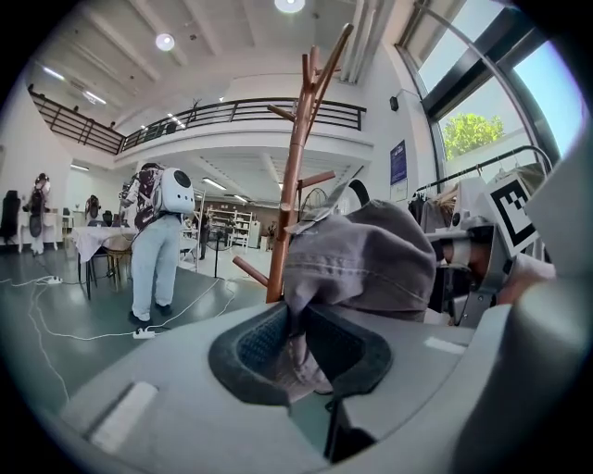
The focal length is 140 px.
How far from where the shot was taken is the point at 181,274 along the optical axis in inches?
79.91

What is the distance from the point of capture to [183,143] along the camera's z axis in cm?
206.4

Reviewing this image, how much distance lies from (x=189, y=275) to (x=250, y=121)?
2.907 metres

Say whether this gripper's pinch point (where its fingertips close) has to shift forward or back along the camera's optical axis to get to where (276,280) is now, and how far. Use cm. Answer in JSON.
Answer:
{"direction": "forward", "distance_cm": 16.2}

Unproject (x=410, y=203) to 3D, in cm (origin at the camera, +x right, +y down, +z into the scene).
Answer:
(76.0, -21.7, 75.9)

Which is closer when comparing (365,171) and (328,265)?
(328,265)

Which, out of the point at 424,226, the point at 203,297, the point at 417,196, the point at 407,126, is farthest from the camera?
the point at 203,297

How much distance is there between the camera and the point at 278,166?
10.563 ft

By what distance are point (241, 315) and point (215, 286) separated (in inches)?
97.78

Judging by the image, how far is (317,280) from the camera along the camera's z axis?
0.095 metres

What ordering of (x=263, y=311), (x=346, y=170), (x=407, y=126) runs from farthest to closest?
(x=346, y=170) > (x=407, y=126) > (x=263, y=311)

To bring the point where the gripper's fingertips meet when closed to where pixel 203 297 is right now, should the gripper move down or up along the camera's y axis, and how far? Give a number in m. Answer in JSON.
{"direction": "down", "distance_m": 0.784}

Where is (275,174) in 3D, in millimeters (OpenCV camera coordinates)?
(-533, -1632, 3508)

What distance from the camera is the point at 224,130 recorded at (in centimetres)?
196.0

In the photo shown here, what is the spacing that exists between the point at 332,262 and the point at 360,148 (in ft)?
8.371

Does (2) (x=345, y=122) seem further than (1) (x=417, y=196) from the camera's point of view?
Yes

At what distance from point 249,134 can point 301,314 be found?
2713mm

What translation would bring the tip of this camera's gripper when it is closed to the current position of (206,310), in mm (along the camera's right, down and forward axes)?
(-1050, 818, 1242)

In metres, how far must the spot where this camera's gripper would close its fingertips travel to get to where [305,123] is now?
0.348

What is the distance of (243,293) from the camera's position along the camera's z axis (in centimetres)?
208.2

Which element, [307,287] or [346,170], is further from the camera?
[346,170]

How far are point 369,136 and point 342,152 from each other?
0.567 m

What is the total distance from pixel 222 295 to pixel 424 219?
2.354m

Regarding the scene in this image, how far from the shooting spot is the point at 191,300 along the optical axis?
1.443 meters

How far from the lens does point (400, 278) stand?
9.5 cm

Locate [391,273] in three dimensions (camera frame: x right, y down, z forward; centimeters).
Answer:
(7.7, 3.0, 9.8)

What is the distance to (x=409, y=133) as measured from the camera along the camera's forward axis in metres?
0.977
